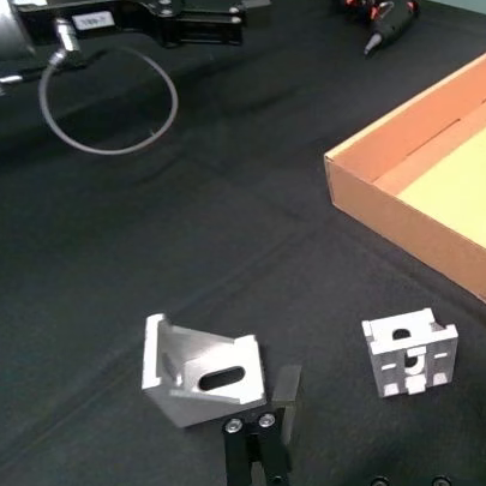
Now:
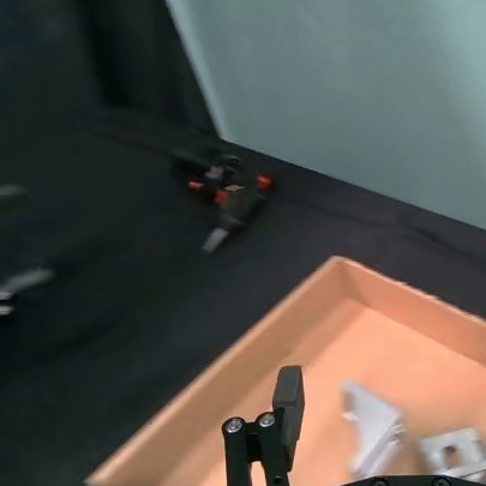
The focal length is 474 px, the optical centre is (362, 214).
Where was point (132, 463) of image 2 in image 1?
[352, 153]
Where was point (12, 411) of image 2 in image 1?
[217, 142]
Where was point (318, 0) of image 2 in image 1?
out of view
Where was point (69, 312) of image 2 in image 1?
[245, 87]
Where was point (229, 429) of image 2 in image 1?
on the gripper
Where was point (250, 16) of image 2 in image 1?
out of view
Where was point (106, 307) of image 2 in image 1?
[279, 85]
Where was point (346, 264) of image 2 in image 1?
out of view
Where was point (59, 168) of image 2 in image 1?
out of view
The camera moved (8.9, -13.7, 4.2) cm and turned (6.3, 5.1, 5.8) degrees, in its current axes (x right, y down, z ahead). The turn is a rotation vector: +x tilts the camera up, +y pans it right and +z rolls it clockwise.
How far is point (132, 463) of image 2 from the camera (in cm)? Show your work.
Match in image 1: (352, 153)
Lens distortion: small
Without the rotation = (352, 153) rotated by (-6.3, -5.1, -5.8) degrees = (306, 209)
Parallax in y = 209 − 463 = -254 px
Pixels from centre = 209 − 214 = -5 px
Depth = (focal length × move down − pixels from centre × move ahead) ÷ parallax = (474 × (-13.7) − (-5) × 4.2) ÷ (-254) = (-6493.8 − (-21)) ÷ (-254) = -6472.8 ÷ (-254) = 25.5 cm
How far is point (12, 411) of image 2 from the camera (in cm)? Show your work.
Match in image 1: (217, 142)
Lens distortion: small
Without the rotation = (217, 142) rotated by (-6.3, -5.1, -5.8) degrees = (167, 211)
Parallax in y = 211 − 411 = -200 px
Pixels from centre = 211 − 214 = -3 px
Depth = (focal length × move down − pixels from centre × move ahead) ÷ parallax = (474 × (-13.7) − (-3) × 4.2) ÷ (-200) = (-6493.8 − (-12.6)) ÷ (-200) = -6481.2 ÷ (-200) = 32.4 cm
